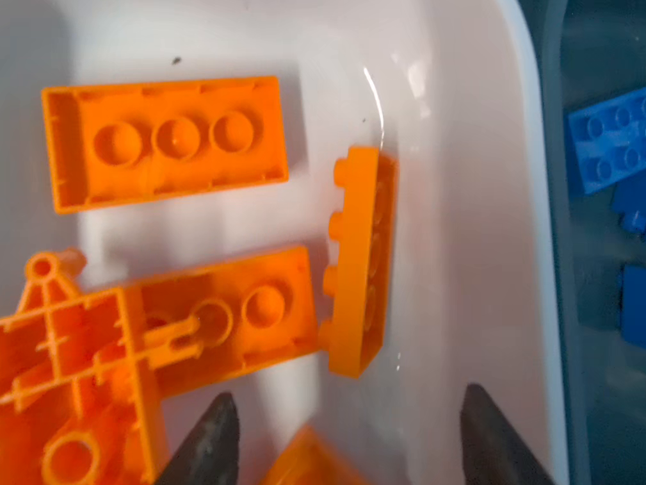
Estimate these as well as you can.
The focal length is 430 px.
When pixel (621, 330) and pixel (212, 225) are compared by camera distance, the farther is pixel (621, 330).
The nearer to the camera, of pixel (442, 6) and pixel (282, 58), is pixel (442, 6).
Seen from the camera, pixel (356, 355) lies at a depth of 14.4 cm.
